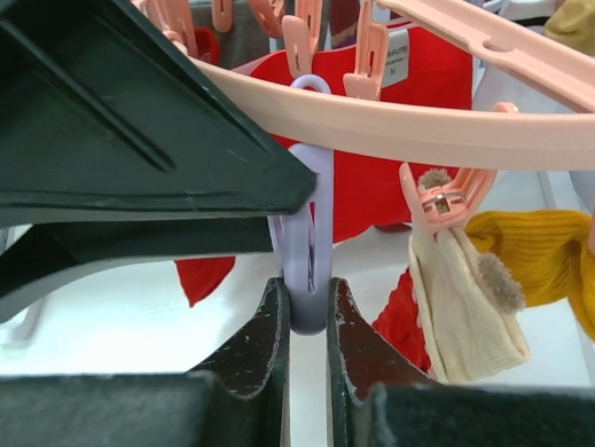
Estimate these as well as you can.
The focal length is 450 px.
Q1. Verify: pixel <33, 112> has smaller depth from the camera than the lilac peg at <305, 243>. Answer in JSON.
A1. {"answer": true}

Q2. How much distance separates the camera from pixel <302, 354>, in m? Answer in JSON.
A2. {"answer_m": 0.085}

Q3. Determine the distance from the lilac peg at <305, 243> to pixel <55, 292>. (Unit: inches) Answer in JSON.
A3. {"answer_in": 18.2}

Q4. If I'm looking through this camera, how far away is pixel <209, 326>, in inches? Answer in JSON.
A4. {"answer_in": 18.9}

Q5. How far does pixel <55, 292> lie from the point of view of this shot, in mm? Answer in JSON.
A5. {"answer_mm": 507}

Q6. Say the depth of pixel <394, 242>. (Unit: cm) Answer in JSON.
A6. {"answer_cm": 52.9}

